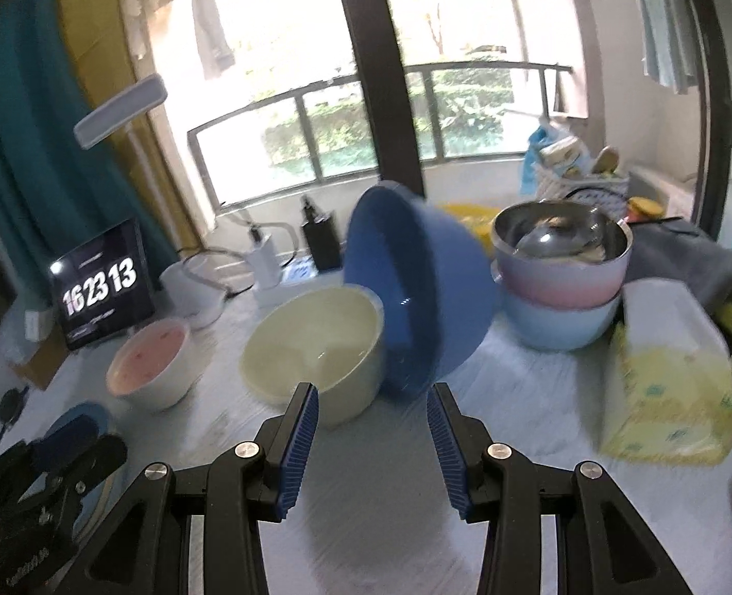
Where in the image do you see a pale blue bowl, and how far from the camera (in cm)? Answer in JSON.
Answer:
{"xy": [556, 320], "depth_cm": 19.7}

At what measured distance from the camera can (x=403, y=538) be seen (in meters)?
0.153

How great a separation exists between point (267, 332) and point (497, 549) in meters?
0.247

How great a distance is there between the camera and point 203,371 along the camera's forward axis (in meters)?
0.324

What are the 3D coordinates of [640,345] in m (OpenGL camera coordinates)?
(0.173, -0.029, -0.143)

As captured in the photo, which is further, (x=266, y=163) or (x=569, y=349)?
(x=266, y=163)

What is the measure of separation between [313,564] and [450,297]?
187mm

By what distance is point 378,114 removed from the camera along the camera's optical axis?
0.423 m

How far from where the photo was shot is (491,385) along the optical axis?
0.765 feet

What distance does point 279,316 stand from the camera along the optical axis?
27.1 cm

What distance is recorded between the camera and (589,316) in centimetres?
18.4

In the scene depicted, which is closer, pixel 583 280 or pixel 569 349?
pixel 583 280

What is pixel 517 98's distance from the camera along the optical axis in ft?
5.128

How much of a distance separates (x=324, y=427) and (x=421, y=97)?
1881 millimetres

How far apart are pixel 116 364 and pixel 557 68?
243.3 cm

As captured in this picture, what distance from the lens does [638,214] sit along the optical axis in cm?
27.7

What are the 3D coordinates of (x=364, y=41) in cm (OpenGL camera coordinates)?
(-0.4, 36.9, -34.8)

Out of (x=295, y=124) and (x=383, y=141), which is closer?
(x=383, y=141)
